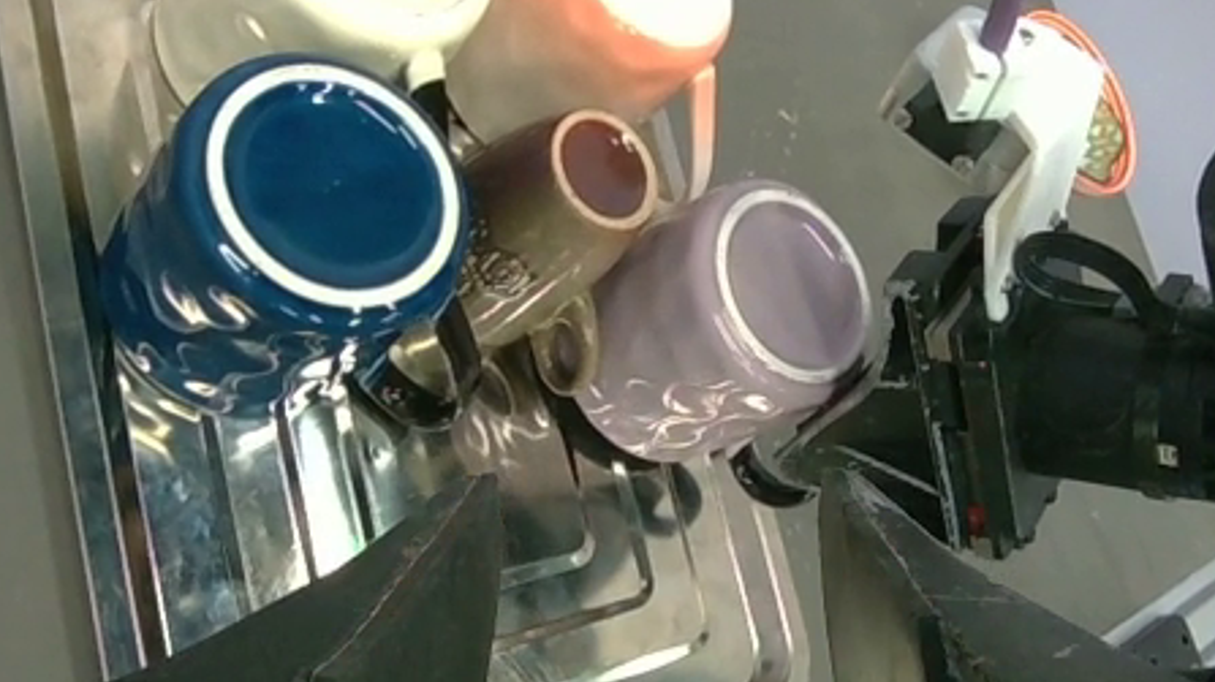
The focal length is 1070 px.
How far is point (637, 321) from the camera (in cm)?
35.8
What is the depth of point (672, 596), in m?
0.42
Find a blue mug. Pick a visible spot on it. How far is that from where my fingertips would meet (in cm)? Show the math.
Where the fingertips would meet: pixel (656, 500), depth ≈ 14.9 cm
Blue mug: pixel (289, 237), depth ≈ 27.1 cm
Forward = object depth - fingertip depth = 27.1 - 14.9 = 12.2 cm
Right of the fingertips ≈ -9.3 cm
Down from the fingertips ≈ -5.1 cm
Distance = √(forward² + right² + down²) = √(12.2² + (-9.3)² + (-5.1)²) = 16.2 cm
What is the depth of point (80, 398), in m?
0.30
